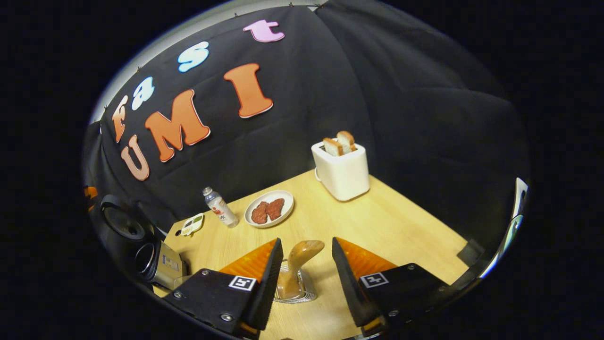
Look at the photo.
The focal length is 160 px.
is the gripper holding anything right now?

it doesn't look like it, the jaws are open with a tan-handled object sitting between them.

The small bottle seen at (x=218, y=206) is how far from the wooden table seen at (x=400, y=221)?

It comes to 571 millimetres.

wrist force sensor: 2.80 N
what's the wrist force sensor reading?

the wrist force sensor reads 2.80 N.

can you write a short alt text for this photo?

a fisheye view of a robot gripper over a wooden table with breakfast things, in front of a black curtain with colorful letters.

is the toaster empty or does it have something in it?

it has bread in it

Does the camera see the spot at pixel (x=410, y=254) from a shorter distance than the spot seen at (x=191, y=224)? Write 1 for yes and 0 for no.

1

